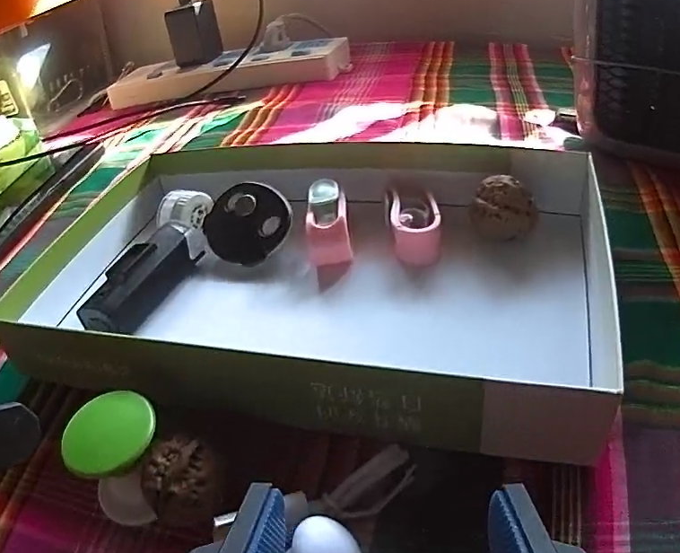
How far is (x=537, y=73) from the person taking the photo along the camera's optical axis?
18.12 inches

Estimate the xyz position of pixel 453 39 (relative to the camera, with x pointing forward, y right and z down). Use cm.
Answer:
(58.5, 12.4, -27.6)

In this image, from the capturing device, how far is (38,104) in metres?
0.586

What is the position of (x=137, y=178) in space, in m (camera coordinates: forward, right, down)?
(0.301, -0.116, -0.059)

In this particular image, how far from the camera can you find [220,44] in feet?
1.805

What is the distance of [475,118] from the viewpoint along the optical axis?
0.370 m

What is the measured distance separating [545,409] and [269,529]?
82mm

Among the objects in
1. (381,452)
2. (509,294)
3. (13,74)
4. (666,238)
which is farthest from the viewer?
(13,74)

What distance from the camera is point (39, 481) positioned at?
0.585ft

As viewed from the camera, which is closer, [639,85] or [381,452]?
[381,452]

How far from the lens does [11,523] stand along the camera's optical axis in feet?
0.539

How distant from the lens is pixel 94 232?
0.271 m

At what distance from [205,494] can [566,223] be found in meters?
0.200

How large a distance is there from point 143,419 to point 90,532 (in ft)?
0.160

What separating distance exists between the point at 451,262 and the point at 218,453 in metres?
0.132

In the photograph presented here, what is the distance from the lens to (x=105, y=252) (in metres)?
0.279

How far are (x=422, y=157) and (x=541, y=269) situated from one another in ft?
0.267

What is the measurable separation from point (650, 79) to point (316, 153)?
190 mm

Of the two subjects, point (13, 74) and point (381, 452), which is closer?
point (381, 452)

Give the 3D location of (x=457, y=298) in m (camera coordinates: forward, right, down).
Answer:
(0.221, 0.047, 0.008)

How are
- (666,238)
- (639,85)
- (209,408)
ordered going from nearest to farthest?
(209,408) < (666,238) < (639,85)

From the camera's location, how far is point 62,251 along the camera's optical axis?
9.78 inches

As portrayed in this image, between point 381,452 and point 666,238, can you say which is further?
point 666,238
